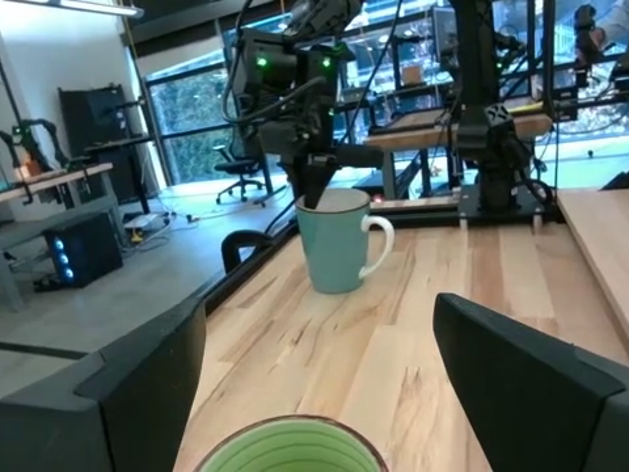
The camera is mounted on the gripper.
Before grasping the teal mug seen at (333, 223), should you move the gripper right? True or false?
true

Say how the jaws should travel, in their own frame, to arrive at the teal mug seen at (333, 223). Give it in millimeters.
right 57mm, then down 104mm, then forward 403mm

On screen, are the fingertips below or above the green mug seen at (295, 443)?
above

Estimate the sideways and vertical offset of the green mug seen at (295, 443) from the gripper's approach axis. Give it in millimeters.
left 2mm, then down 106mm

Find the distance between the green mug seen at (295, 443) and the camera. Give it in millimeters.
204mm

